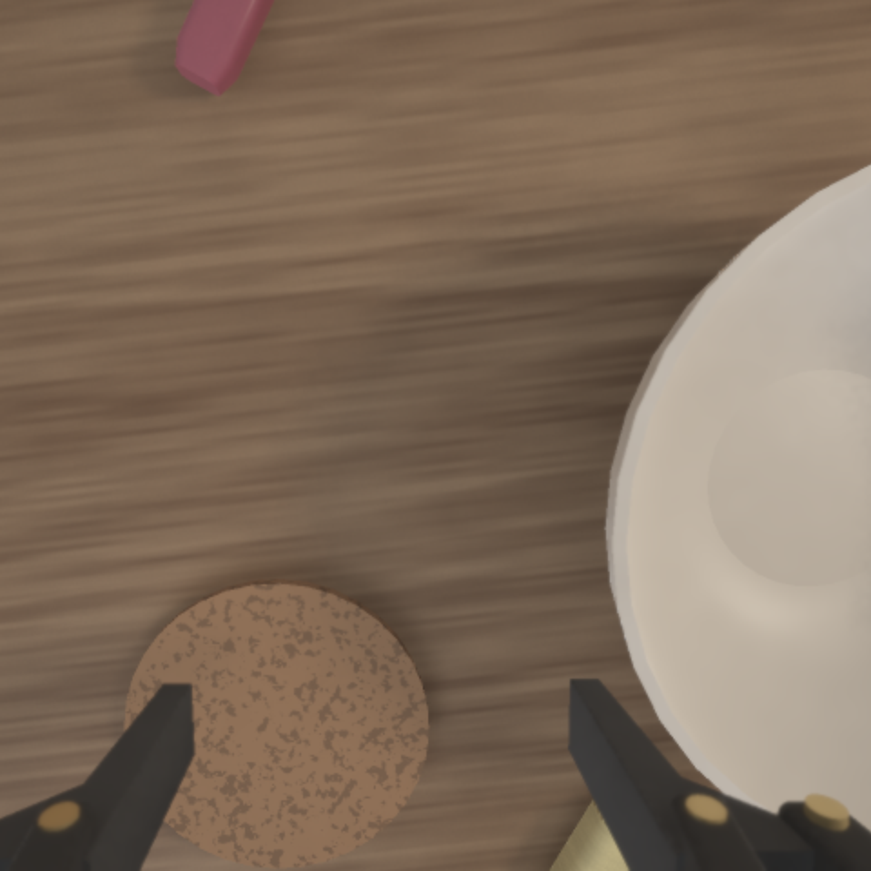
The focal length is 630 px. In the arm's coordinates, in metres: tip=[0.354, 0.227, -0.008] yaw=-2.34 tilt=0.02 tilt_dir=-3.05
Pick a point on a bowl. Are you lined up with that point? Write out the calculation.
Bowl: at (808, 510)
Going straight down, the gripper lands at: (376, 585)
Offset right in the image ≈ 0.126 m
Offset up in the image ≈ 0.021 m
Image right, in the arm's axes = (cos(yaw), sin(yaw)) = (cos(-2.34), sin(-2.34)) = (-0.696, -0.718)
Image up, in the arm's axes = (-sin(yaw), cos(yaw)) = (0.718, -0.696)
Move = offset right · image right + offset up · image up = 0.126 · (-0.696, -0.718) + 0.021 · (0.718, -0.696) = (-0.073, -0.105) m
Target = tip + move = (0.354, 0.227) + (-0.073, -0.105) = (0.281, 0.122) m
Distance to move = √((-0.073)² + (-0.105)²) = 0.128 m
Lined up (within 0.02 m)? 0.128 ≥ 0.02, so no
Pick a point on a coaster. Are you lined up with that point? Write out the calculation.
Coaster: at (289, 721)
Going straight down, the gripper lands at: (376, 585)
Offset right in the image ≈ -0.027 m
Offset up in the image ≈ -0.040 m
Image right, in the arm's axes = (cos(yaw), sin(yaw)) = (cos(-2.34), sin(-2.34)) = (-0.696, -0.718)
Image up, in the arm's axes = (-sin(yaw), cos(yaw)) = (0.718, -0.696)
Move = offset right · image right + offset up · image up = -0.027 · (-0.696, -0.718) + (-0.040) · (0.718, -0.696) = (-0.010, 0.047) m
Target = tip + move = (0.354, 0.227) + (-0.010, 0.047) = (0.344, 0.274) m
Distance to move = √((-0.010)² + 0.047²) = 0.048 m
Lined up (within 0.02 m)? 0.048 ≥ 0.02, so no
